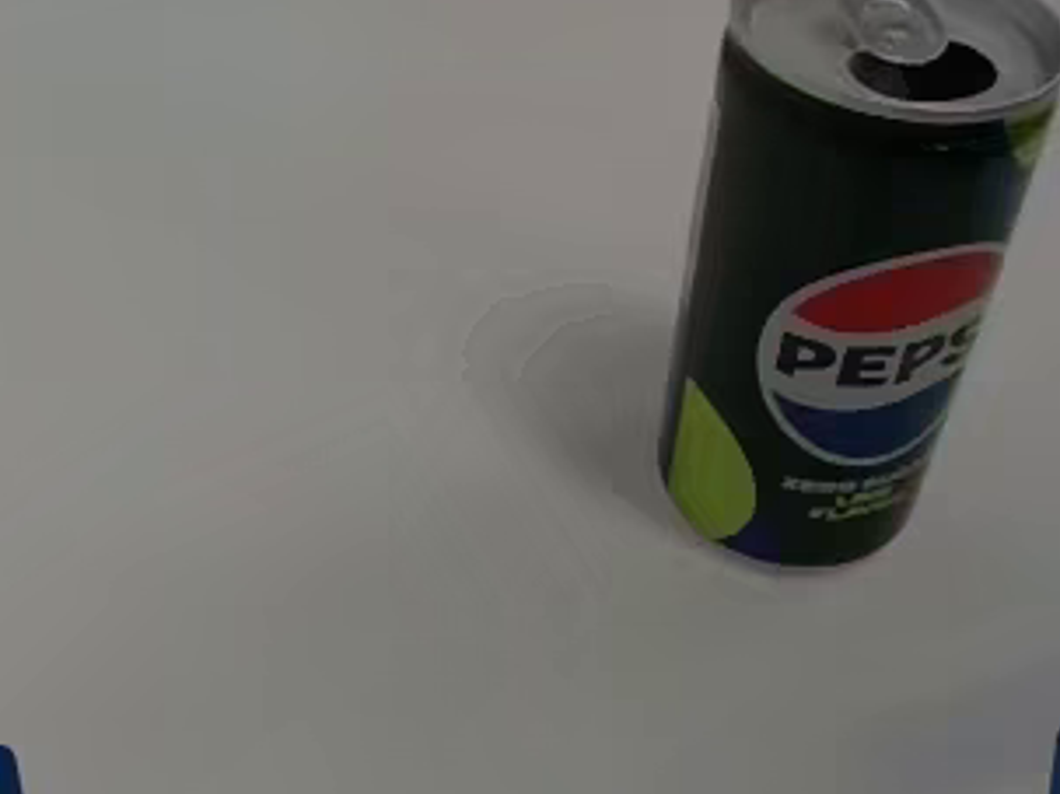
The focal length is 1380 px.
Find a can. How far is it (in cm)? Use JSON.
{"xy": [869, 257], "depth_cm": 21.0}
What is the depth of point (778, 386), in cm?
23.2
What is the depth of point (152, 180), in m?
0.344
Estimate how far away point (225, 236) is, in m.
0.328
